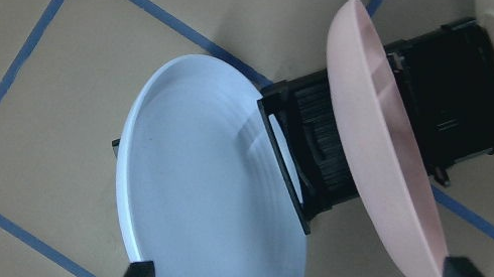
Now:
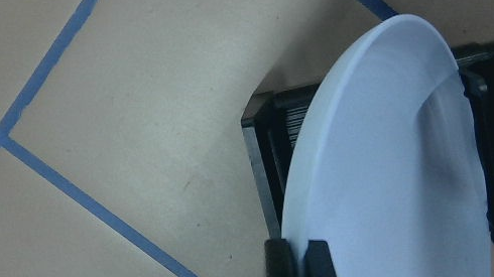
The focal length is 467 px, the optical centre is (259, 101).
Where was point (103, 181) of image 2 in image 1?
[29, 212]
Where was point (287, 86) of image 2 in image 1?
hidden
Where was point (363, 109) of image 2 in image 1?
[192, 123]
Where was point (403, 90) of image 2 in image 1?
[228, 110]
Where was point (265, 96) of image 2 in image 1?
hidden
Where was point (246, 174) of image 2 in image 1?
hidden
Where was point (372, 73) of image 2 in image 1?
[196, 98]
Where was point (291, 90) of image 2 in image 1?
hidden
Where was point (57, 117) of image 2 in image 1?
out of view
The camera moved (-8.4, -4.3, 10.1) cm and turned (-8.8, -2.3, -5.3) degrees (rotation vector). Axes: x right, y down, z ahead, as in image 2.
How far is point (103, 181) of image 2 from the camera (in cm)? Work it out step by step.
In image 1: (29, 212)
Lens distortion: small
Without the rotation = (29, 212) rotated by (8.8, 2.3, 5.3) degrees = (51, 117)
Parallax in y = 117 - 181 = -64 px
Pixels from centre = 117 - 101 = 16 px
Depth = (focal length * move down - pixels from centre * move ahead) / parallax = (467 * (-4.3) - 16 * 10.1) / (-64) = (-2008.1 - 161.6) / (-64) = -2169.7 / (-64) = 33.9 cm
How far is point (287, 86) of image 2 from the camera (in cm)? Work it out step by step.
In image 1: hidden, so can't triangulate
Depth by eye: about 31.7 cm
